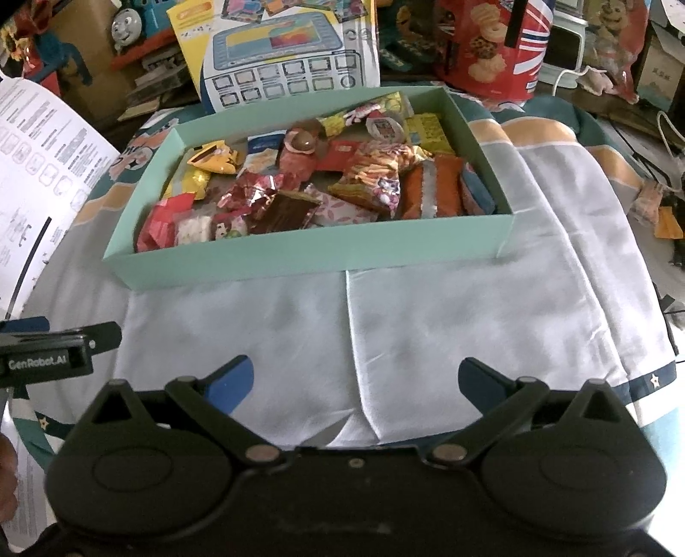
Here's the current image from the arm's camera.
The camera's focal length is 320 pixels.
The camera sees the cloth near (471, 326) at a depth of 23.9cm.
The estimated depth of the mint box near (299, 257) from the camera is 25.6cm.
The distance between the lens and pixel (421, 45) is 53.0cm.
